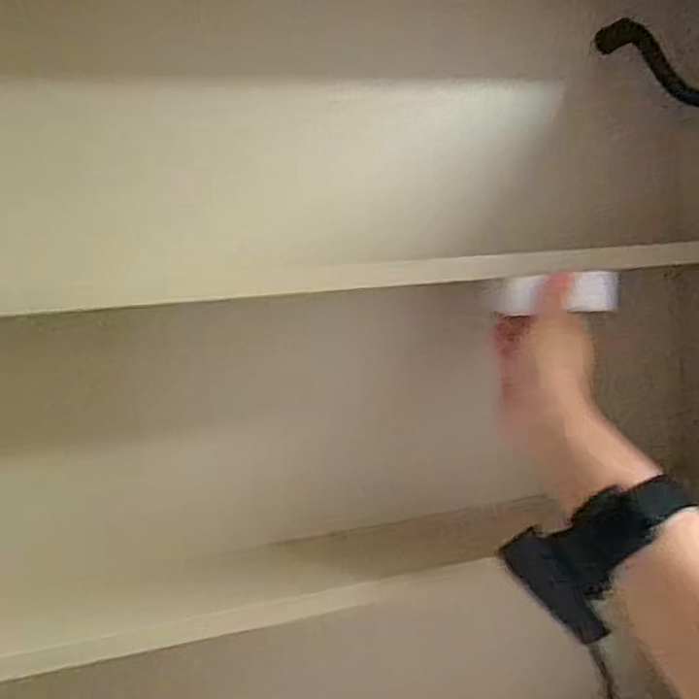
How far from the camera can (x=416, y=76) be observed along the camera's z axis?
57.8cm

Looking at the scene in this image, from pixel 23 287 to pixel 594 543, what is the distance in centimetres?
46.8

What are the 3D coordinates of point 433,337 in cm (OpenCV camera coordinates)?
(7.4, -1.1, 57.4)

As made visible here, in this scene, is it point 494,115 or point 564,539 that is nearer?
point 564,539

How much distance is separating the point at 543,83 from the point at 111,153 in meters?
0.376

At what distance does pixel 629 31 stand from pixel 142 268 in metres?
0.457

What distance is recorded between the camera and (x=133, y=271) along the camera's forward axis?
580 mm

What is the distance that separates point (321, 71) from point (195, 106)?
0.380ft

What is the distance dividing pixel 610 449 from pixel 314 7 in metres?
0.432

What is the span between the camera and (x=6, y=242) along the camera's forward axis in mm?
520

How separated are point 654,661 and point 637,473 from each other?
0.099 m

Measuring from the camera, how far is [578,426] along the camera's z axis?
0.389 meters

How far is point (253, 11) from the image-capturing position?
1.797 feet

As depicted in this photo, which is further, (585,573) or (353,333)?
(353,333)

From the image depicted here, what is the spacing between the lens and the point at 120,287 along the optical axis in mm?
576

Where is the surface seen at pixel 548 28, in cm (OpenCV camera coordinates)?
(16.5, -26.7, 53.9)

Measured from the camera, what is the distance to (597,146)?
0.563 meters

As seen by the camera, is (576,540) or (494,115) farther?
(494,115)

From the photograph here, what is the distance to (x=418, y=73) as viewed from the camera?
577 mm

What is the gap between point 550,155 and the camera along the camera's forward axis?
1.907ft

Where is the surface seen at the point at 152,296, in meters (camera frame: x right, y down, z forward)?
(-0.178, -0.048, 0.585)
